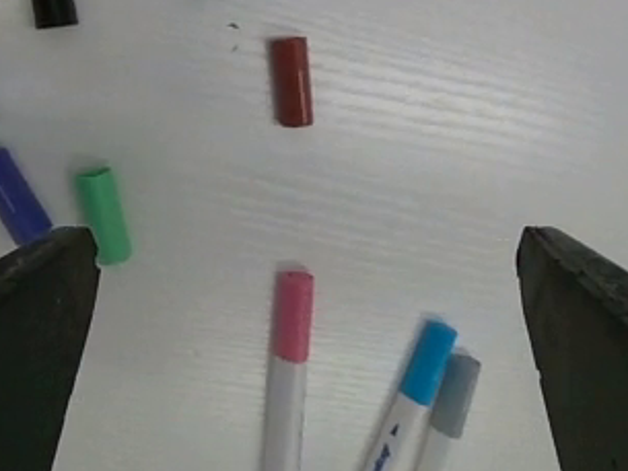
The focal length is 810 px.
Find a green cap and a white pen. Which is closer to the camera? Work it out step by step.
Green cap: at (95, 184), depth: about 25.5 cm
White pen: at (462, 369), depth: about 31.6 cm
Comparison: 25.5 < 31.6
Answer: green cap
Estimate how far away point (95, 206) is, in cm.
25.6
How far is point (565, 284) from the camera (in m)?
0.122
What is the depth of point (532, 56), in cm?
31.1
